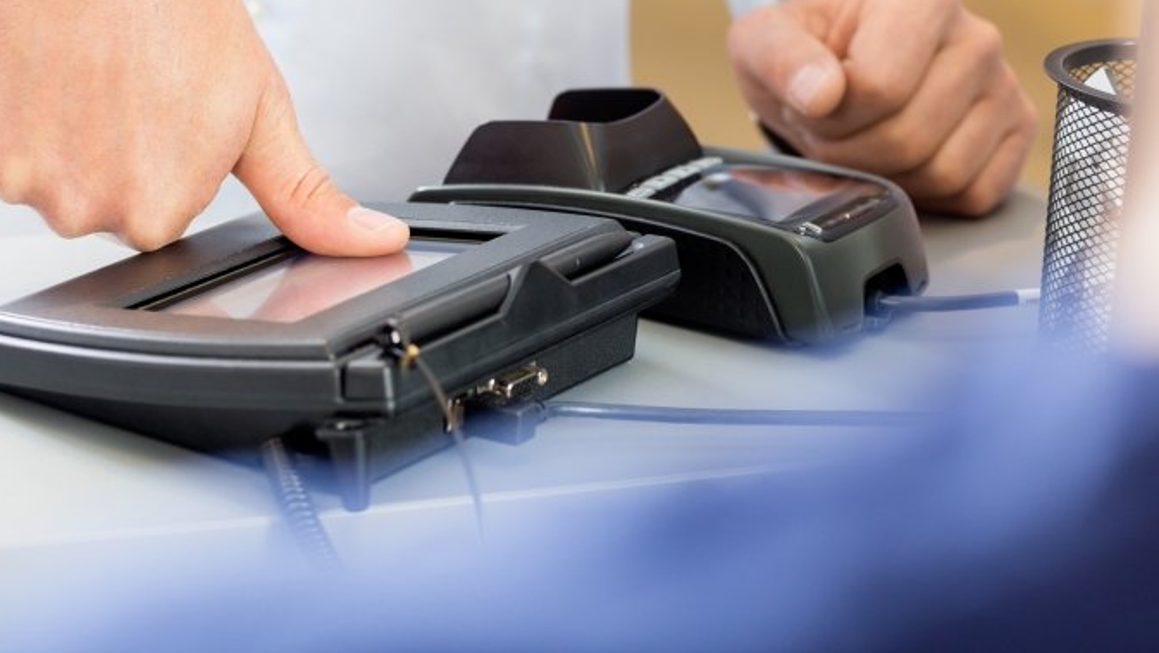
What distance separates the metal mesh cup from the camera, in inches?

29.1 inches

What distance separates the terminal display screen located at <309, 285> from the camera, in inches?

28.7 inches

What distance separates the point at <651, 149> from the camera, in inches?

33.7 inches

